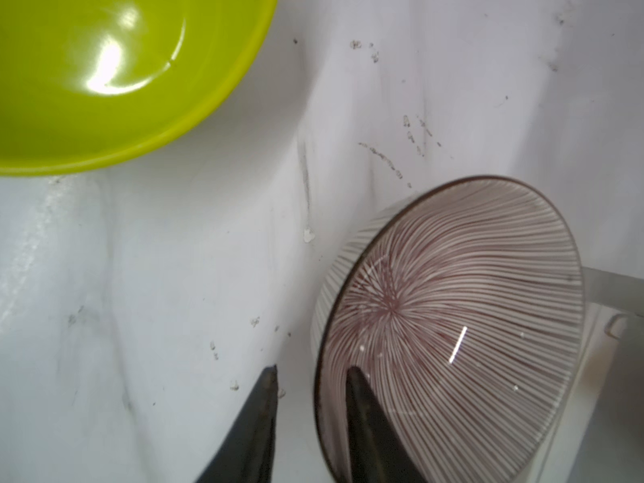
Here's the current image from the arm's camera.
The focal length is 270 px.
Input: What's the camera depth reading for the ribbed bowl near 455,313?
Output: Roughly 14.0 cm.
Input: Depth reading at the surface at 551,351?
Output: 12.1 cm, roughly.
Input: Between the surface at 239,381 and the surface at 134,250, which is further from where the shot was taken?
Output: The surface at 239,381 is further away.
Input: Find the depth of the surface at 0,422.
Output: It's roughly 9.8 cm from the lens.
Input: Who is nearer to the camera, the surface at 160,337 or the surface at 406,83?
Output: The surface at 160,337 is closest.
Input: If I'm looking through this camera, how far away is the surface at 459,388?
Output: 13.4 cm, roughly.
